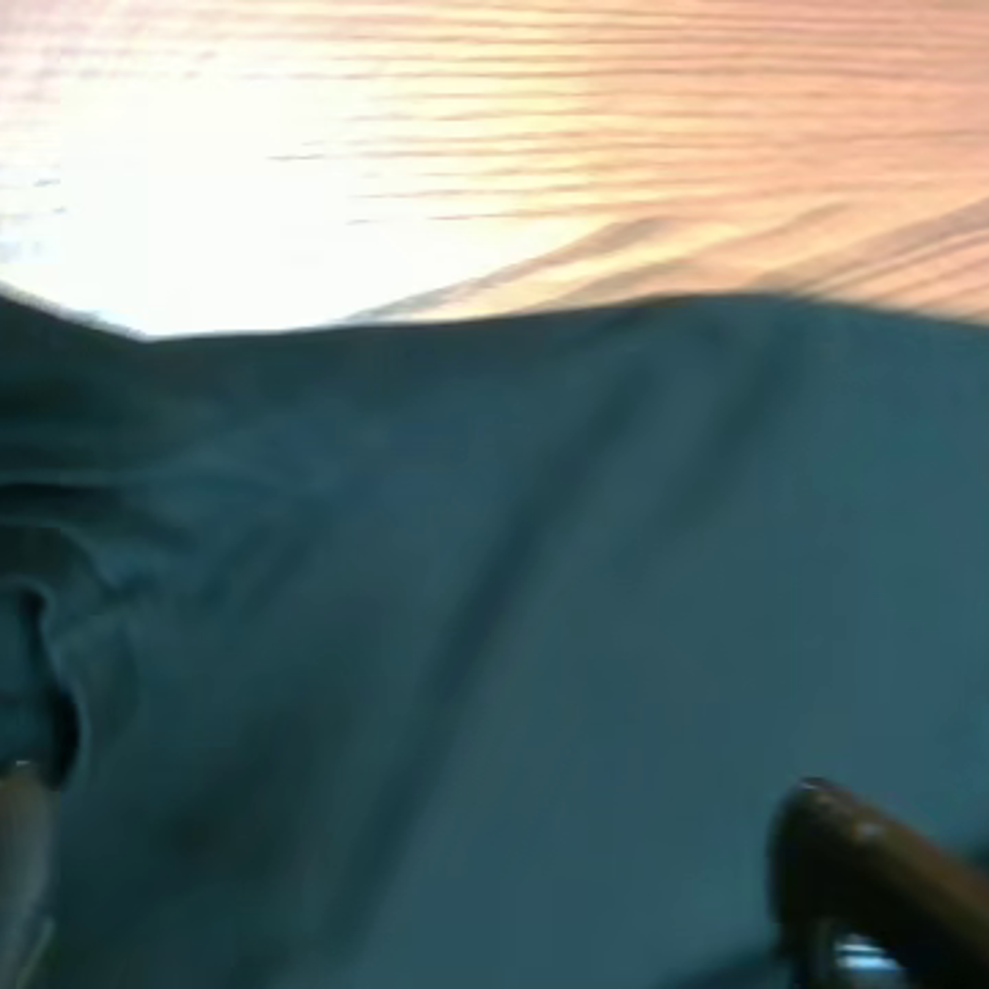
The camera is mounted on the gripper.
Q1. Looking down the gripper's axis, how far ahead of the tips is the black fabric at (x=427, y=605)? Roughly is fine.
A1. 5 in.

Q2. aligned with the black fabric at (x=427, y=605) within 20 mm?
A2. Nope.

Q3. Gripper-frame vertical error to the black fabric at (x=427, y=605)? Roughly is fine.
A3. 2 in down.

